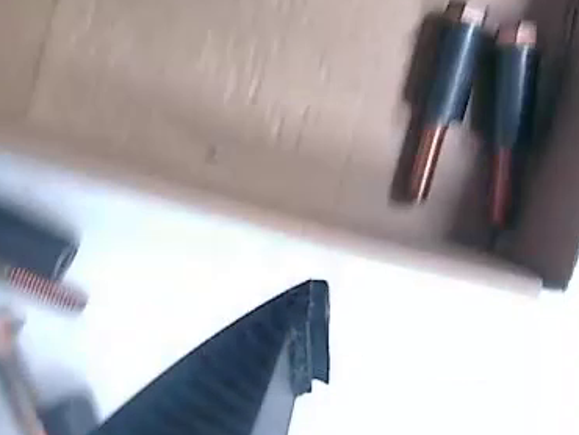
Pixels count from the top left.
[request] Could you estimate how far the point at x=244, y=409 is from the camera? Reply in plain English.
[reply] The point at x=244, y=409 appears at a camera distance of 10.1 centimeters.
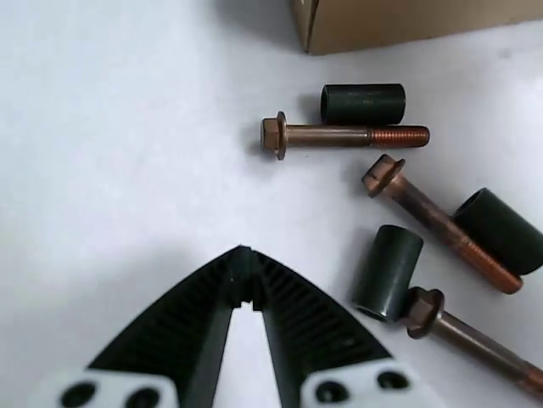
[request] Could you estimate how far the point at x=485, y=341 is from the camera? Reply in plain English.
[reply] The point at x=485, y=341 appears at a camera distance of 14.1 centimeters.
